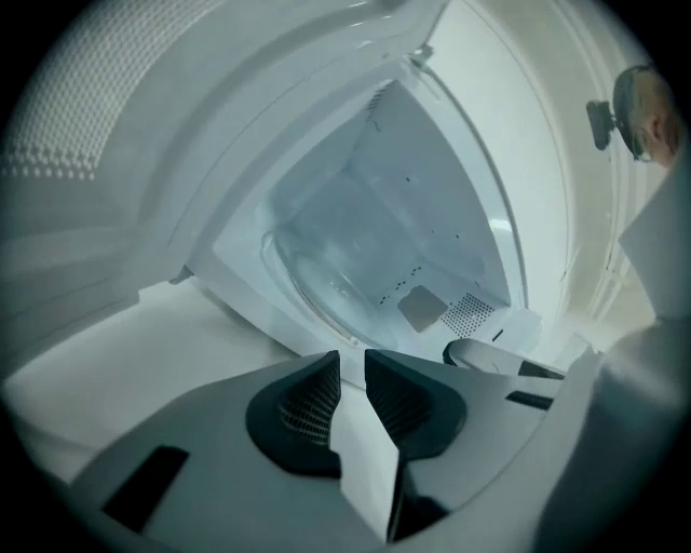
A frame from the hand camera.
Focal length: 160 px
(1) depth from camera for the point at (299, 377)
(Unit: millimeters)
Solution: 65 mm
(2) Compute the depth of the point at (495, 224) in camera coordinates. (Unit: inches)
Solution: 4.7 in
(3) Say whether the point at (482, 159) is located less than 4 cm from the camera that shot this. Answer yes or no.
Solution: No
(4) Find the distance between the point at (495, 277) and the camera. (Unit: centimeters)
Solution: 16.6 cm
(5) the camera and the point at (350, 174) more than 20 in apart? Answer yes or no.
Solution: No
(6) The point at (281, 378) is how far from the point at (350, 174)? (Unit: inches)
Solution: 12.6 in
